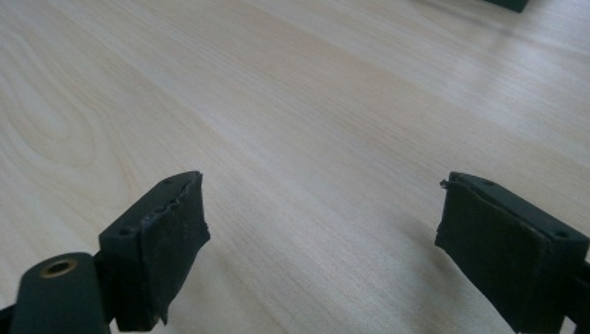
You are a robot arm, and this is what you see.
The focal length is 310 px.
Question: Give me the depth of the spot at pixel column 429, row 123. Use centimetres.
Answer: 13.9 cm

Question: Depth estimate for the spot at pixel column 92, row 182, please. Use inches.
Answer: 5.2 in

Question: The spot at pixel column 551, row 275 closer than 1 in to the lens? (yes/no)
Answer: no

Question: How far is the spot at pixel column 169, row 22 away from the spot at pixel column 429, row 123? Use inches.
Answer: 6.5 in

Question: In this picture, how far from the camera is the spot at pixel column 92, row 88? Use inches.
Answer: 6.5 in

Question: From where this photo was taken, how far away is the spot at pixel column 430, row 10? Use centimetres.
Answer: 18.5 cm

